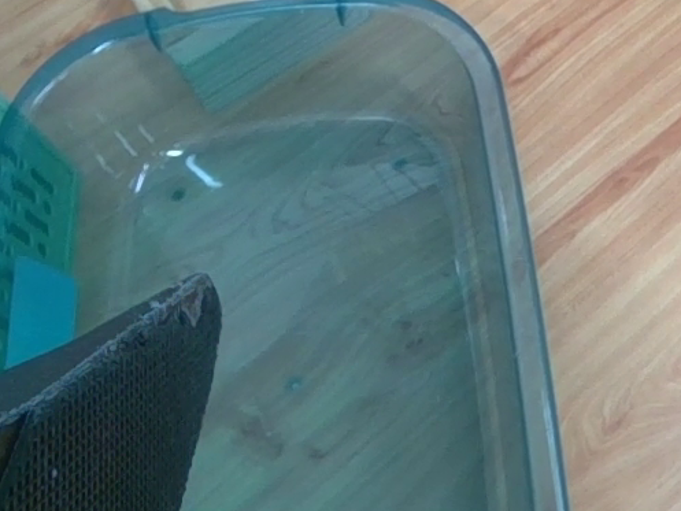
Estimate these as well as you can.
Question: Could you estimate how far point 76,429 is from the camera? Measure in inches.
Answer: 4.1

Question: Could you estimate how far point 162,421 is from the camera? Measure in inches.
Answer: 5.1

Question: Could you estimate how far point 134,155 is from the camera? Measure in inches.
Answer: 21.0

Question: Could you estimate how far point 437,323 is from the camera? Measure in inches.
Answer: 18.4

